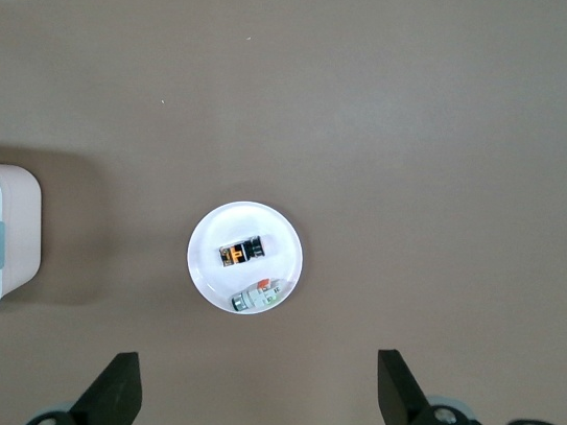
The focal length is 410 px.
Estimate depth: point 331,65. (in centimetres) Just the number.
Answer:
62.3
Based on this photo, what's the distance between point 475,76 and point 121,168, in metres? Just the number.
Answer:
0.577
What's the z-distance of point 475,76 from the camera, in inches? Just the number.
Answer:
24.3
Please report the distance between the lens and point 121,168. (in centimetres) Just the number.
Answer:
65.3
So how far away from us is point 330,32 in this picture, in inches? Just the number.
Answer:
24.3
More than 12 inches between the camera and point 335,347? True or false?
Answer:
True
